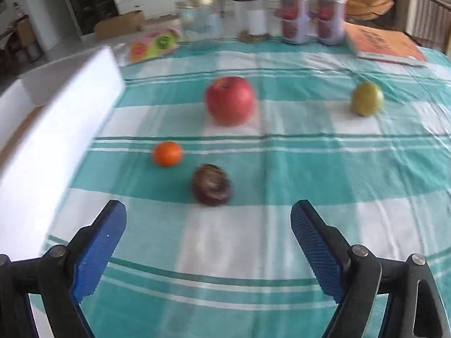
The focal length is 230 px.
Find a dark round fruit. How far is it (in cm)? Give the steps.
Position in the image: (211, 185)
Edge pixels: (191, 185), (230, 185)
Apparent span = 230 - 191 = 39 px
Real span ≈ 3.8 cm
Depth = focal length · real span / apparent span = 230 · 3.8 / 39 = 22.4 cm
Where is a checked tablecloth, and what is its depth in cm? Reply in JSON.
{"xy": [372, 182], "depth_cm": 20.6}
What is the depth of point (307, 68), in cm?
38.2
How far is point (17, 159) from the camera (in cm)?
19.6
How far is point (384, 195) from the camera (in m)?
0.191
